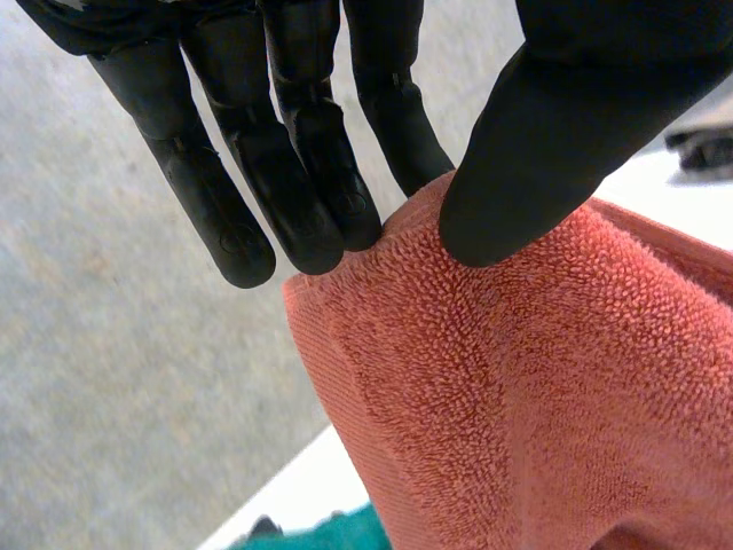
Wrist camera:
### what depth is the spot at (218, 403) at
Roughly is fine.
Maybe 668 mm.

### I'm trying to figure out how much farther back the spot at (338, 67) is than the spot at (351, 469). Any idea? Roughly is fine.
151 mm behind.

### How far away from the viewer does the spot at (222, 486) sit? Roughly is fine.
It's about 670 mm away.

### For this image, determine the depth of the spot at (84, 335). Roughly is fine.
It's 603 mm away.

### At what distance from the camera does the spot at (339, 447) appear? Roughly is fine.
It's about 655 mm away.

